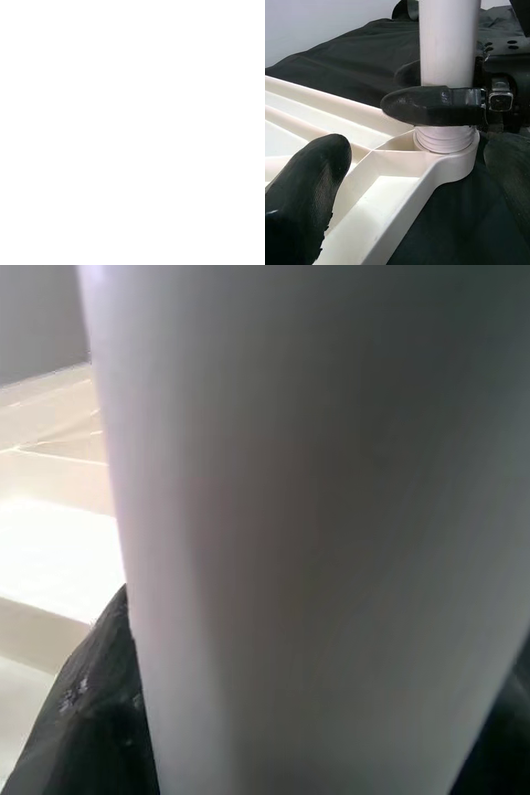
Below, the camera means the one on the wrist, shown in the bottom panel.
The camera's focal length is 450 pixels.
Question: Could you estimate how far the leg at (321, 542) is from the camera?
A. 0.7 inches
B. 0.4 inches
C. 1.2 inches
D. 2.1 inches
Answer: D. 2.1 inches

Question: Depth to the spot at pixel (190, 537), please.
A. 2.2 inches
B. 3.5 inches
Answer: A. 2.2 inches

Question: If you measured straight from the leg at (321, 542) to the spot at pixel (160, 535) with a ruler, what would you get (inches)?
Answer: 0.9 inches

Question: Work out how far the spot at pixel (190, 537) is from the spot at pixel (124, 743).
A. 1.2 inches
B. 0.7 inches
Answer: A. 1.2 inches

